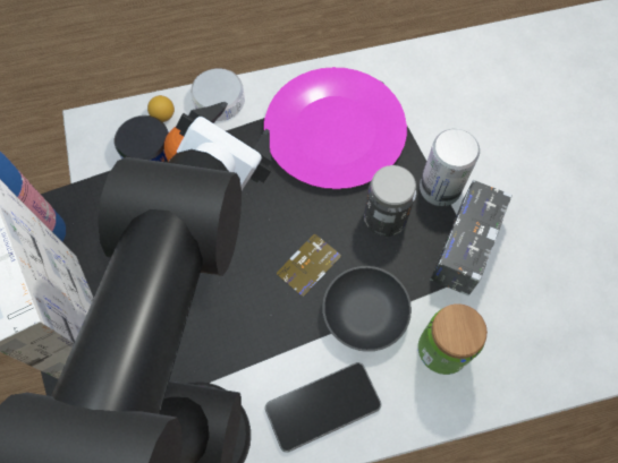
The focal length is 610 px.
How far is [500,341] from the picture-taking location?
0.862m

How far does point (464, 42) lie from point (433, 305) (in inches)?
19.04

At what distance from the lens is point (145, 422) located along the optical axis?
41.3cm

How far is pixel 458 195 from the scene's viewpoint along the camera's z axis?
36.33 inches

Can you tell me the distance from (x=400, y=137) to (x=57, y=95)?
1.564 metres

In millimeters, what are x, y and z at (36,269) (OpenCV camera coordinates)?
(-293, 42, 664)

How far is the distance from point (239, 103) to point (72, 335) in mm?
481

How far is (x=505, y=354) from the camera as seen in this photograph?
33.63 inches

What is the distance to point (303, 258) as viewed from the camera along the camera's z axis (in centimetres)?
91.3

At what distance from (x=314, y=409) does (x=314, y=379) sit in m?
0.041

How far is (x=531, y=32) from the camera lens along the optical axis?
1081 millimetres

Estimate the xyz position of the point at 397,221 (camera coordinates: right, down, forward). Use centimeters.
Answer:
(12.6, -1.4, 87.3)

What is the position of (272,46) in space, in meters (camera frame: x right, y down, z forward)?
(-0.129, -0.658, 2.204)

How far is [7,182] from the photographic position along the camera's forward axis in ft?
2.502

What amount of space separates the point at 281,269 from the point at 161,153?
0.864 ft

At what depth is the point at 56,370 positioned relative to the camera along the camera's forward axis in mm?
706

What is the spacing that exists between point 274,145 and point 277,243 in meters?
0.163

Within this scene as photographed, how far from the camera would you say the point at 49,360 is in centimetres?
67.2
